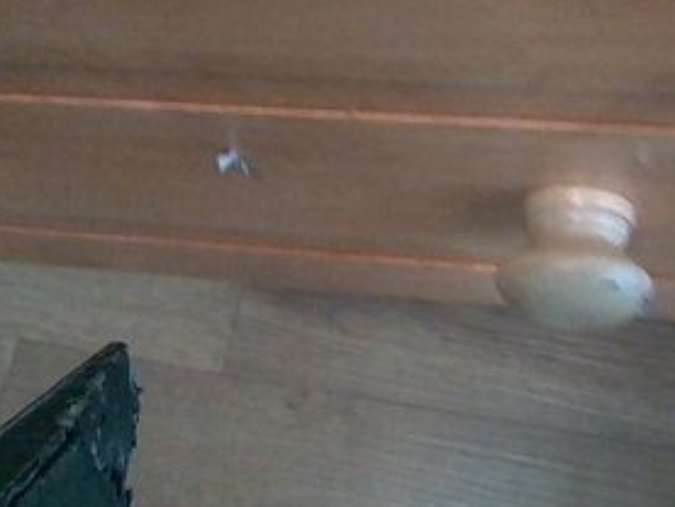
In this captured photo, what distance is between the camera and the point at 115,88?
0.488 feet

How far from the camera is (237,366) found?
0.541m

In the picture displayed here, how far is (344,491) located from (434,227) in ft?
1.148

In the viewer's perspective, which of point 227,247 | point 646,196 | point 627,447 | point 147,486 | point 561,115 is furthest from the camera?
point 147,486

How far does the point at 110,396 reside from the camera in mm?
96

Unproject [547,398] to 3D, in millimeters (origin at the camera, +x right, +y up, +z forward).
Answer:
(107, -73, 496)

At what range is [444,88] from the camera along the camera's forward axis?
129 mm

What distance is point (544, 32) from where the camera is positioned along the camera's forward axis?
112 millimetres

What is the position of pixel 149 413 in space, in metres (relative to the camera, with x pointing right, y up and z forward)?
(-0.099, -0.084, 0.545)

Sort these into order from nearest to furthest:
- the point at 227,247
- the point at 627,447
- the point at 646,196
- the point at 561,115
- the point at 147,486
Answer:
the point at 561,115 < the point at 646,196 < the point at 227,247 < the point at 627,447 < the point at 147,486

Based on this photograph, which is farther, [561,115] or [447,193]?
[447,193]

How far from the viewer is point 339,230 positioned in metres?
0.193

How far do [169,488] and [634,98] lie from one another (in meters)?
0.450

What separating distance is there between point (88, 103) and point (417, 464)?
38.1 centimetres

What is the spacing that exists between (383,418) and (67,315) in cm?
19.4

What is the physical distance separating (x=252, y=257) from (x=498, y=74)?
0.108 meters

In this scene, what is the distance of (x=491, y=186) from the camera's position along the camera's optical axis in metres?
0.157

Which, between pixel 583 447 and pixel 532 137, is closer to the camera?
pixel 532 137

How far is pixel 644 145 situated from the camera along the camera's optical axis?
13.4 centimetres

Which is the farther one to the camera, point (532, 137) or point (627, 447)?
point (627, 447)

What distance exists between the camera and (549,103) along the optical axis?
0.128 m

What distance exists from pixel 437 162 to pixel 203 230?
73 mm

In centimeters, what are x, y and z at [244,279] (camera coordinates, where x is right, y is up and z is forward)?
(-2.2, -0.6, 23.9)
